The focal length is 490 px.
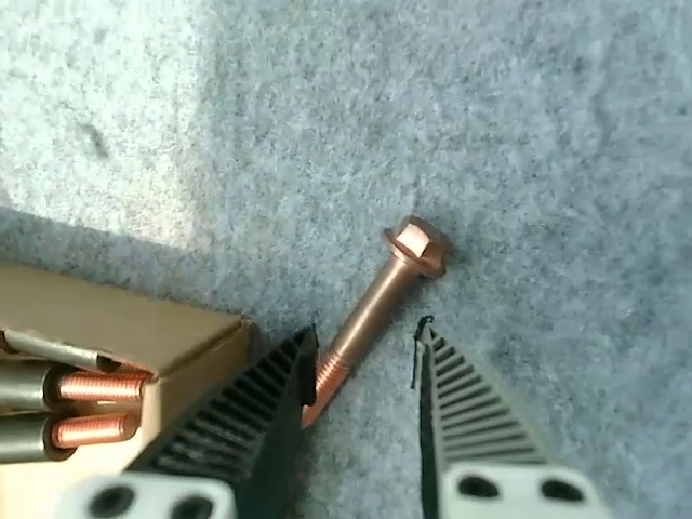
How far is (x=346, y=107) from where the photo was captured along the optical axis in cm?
14.2

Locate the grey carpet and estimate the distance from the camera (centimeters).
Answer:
(541, 162), 13.3 centimeters

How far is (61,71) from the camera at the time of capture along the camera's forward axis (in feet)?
0.526

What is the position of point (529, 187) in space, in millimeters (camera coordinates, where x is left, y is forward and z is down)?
(-51, 135, -20)

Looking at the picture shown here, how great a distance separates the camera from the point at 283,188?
150mm

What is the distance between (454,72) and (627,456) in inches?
4.72

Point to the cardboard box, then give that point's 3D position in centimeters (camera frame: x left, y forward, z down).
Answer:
[142, 325], at (5.7, 13.7, 1.9)

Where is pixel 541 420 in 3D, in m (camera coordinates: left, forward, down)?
(-0.057, 0.144, 0.047)

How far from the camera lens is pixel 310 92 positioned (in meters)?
0.144

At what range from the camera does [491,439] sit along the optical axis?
0.087 meters

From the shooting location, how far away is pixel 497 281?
0.461 feet

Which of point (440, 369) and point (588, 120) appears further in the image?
point (588, 120)

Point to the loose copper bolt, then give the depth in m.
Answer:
(381, 293), 0.137 m

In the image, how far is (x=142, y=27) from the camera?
152 millimetres

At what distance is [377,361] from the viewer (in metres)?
0.152

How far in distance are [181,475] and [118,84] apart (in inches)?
5.01

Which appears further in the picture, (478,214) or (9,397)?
(9,397)

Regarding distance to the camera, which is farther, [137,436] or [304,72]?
[137,436]

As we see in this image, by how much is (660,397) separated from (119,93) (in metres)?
0.186

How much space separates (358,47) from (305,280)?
7.0 centimetres
